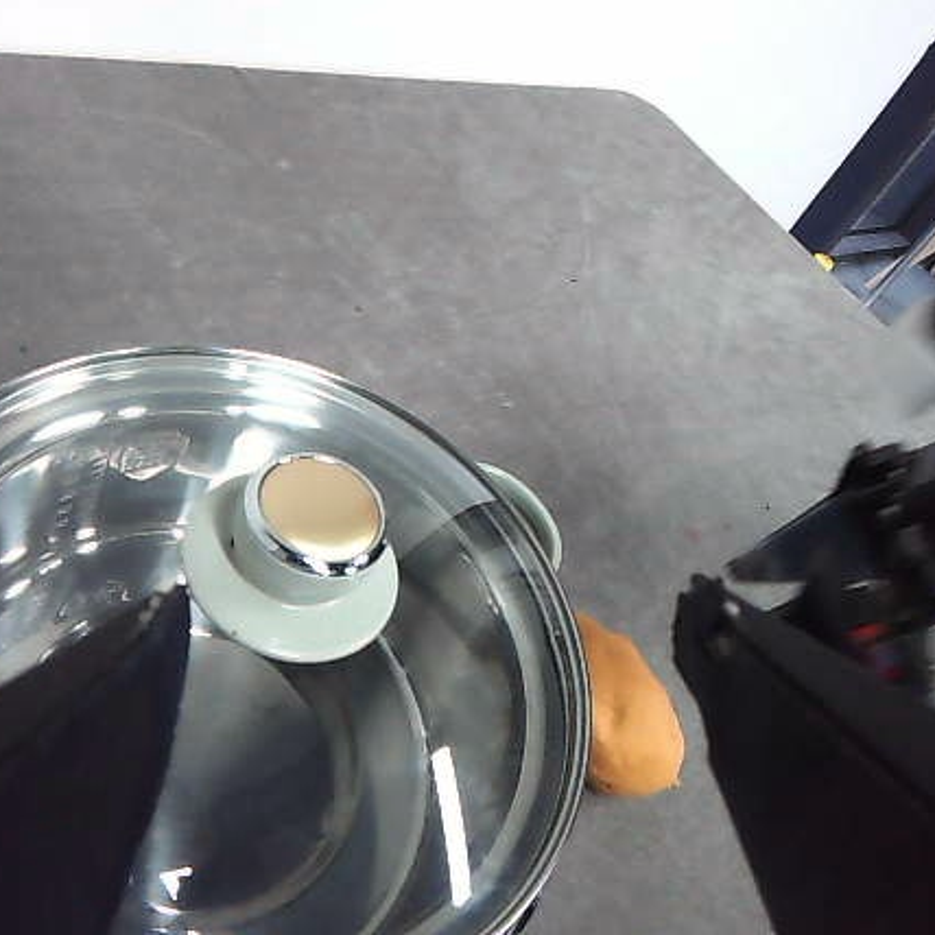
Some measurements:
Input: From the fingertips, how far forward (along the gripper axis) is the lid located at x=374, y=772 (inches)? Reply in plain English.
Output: Around 9.1 inches forward.
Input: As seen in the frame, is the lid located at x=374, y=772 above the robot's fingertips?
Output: No.
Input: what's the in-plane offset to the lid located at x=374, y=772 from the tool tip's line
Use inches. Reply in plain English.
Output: Translate 1.1 inches left and 8.8 inches down.
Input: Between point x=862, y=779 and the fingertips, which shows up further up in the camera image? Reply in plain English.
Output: The fingertips are further up in the camera image.
